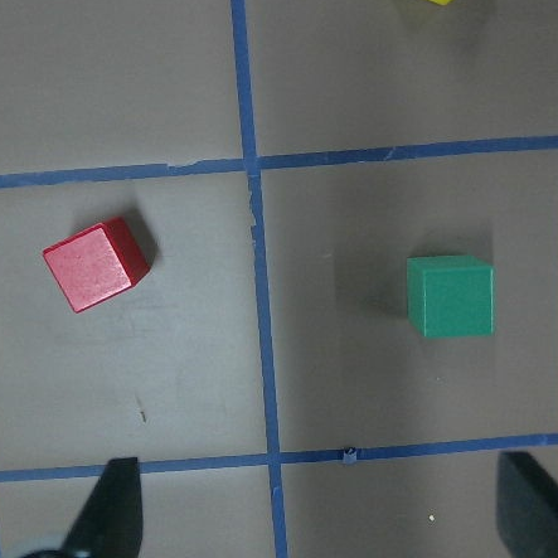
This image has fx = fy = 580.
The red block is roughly 6.3 cm across.
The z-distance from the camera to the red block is 39.9 cm.
